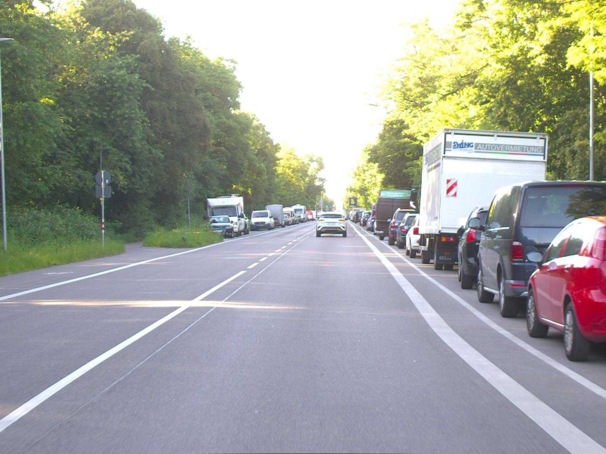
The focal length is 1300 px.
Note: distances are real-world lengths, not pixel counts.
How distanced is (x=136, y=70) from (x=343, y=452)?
6707 centimetres

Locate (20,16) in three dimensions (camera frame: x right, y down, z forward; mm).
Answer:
(-12852, -9510, 58993)

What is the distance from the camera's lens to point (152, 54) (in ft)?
256

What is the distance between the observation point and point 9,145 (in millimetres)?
56696

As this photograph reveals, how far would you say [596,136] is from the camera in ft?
146

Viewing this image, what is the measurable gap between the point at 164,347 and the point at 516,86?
34082 mm

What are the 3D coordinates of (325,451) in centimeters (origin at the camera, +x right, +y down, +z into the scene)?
(14, 143, 835)

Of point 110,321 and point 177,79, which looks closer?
point 110,321

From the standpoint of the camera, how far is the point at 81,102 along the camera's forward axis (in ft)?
226

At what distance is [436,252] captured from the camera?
37.5m

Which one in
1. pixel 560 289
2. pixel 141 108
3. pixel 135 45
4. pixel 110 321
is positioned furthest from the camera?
pixel 135 45

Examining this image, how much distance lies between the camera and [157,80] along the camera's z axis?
255ft

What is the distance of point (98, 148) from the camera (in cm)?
7163

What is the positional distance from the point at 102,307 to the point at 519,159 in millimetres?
14139

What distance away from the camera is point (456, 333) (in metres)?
16.5

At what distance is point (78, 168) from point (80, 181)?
26.9 inches

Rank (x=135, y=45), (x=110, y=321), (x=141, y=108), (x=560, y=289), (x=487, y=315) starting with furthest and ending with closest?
(x=135, y=45)
(x=141, y=108)
(x=487, y=315)
(x=110, y=321)
(x=560, y=289)

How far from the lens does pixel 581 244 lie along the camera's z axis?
14.4 m

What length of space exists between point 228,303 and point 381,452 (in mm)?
12585

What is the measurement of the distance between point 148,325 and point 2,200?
146 feet

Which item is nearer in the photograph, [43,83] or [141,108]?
[43,83]

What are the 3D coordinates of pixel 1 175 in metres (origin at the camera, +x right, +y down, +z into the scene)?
(-14.00, -2.38, 60.22)

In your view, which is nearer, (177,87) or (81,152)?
(81,152)
